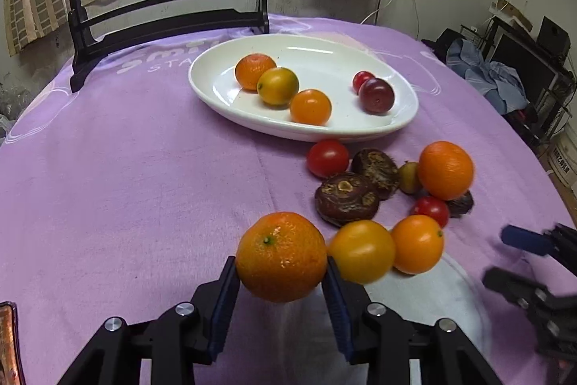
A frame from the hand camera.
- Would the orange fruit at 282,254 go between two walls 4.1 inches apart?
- yep
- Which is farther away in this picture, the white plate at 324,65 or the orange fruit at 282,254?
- the white plate
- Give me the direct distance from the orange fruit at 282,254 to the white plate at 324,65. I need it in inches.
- about 11.7 inches
